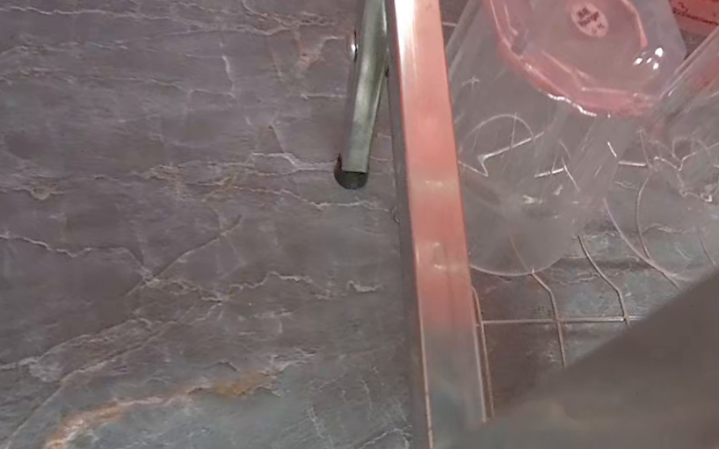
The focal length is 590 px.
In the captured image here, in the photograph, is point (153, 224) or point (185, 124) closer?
point (153, 224)

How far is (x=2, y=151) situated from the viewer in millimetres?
291

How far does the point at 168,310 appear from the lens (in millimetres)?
269

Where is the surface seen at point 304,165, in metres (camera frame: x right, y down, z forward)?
(-0.023, -0.025, 0.309)

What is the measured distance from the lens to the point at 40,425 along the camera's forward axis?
0.24 metres

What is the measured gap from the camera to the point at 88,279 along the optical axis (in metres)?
0.27

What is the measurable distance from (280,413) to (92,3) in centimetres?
20.4

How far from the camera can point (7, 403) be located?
0.25 m

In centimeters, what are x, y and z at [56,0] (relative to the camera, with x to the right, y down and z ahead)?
(-13.1, -9.2, 32.9)

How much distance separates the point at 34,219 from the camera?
0.916 ft

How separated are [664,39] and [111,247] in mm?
228

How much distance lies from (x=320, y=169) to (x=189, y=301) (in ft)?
0.28

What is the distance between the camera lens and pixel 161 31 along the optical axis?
1.085 ft

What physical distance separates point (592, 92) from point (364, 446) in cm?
16.3

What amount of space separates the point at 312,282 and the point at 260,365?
0.138 feet

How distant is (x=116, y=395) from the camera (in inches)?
9.88

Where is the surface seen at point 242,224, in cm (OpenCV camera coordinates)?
(-4.9, 0.2, 29.0)

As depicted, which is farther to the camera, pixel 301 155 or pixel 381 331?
pixel 301 155

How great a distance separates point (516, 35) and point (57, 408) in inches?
8.15

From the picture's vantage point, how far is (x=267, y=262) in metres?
0.28
